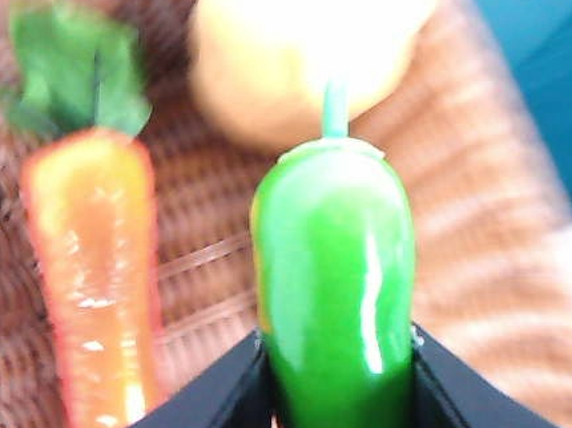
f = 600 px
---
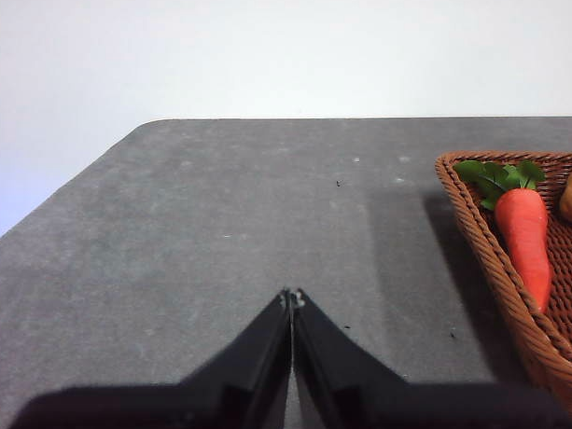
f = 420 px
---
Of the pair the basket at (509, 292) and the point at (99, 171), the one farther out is the point at (99, 171).
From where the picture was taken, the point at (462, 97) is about 72.0cm away.
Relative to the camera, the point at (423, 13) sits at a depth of 65.9cm.
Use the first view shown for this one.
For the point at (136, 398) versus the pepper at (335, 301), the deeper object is the point at (136, 398).
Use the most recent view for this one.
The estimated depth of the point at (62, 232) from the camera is 42.6cm.
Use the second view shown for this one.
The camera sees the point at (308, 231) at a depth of 41.9cm.
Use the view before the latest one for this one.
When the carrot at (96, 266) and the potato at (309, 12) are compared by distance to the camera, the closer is the potato.
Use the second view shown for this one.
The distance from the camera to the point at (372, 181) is 51.6cm.
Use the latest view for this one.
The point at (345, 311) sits 31.9cm from the camera.
